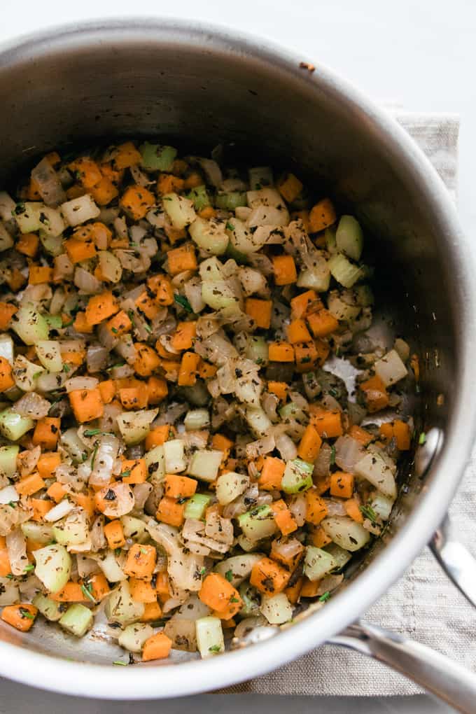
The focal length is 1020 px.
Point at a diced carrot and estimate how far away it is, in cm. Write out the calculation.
Position in the image: (220, 595)
Edge pixels: (204, 580), (239, 611)
Size in the image = √((239 − 204)² + (611 − 580)²) = 47 px
Physical size ≈ 1.8 cm
Distance = focal length × physical size ÷ size in the image = 1020 × 1.8 ÷ 47 = 39.1 cm
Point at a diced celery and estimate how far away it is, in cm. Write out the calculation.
Position in the image: (345, 532)
Edge pixels: (323, 521), (367, 542)
Size in the image = √((367 − 323)² + (542 − 521)²) = 49 px
Physical size ≈ 2.0 cm
Distance = focal length × physical size ÷ size in the image = 1020 × 2.0 ÷ 49 = 41.6 cm
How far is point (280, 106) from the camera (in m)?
0.407
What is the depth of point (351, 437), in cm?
42.7
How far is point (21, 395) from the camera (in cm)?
43.7
